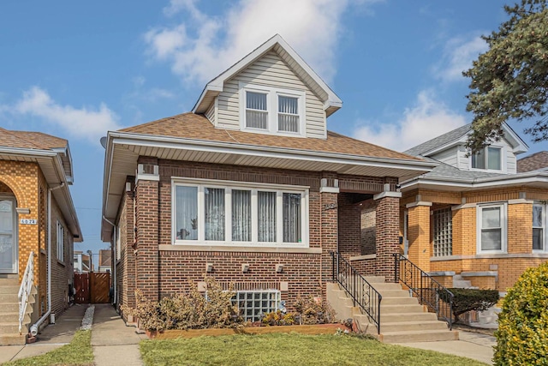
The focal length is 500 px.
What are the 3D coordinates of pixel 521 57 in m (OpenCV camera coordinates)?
(5.15, -2.62, 10.36)

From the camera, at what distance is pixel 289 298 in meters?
12.7

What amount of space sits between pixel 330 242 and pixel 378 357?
4.68m

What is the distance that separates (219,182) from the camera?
12383 millimetres

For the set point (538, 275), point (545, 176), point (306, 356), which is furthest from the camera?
point (545, 176)

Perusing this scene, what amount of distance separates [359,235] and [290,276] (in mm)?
3604

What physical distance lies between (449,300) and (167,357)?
780 centimetres

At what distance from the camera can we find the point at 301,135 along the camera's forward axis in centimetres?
1393

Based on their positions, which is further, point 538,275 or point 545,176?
point 545,176

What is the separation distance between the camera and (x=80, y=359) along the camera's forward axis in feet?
26.6

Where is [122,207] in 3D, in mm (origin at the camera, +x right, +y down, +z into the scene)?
(-4938, 811, 16281)

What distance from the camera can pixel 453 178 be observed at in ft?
53.1

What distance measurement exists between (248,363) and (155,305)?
3.45m

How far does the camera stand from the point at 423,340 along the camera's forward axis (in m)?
11.1

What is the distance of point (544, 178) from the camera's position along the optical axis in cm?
1539

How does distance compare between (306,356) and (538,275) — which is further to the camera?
(306,356)

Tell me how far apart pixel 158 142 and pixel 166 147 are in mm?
194

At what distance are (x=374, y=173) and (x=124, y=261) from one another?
759 centimetres

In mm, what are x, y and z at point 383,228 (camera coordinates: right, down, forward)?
(3081, 1281, 14062)

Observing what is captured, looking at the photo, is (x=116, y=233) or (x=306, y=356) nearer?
(x=306, y=356)

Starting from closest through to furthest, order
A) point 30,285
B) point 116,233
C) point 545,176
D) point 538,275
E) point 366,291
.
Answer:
point 538,275
point 30,285
point 366,291
point 545,176
point 116,233

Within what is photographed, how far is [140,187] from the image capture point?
11.4 metres

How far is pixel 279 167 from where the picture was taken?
1284 centimetres
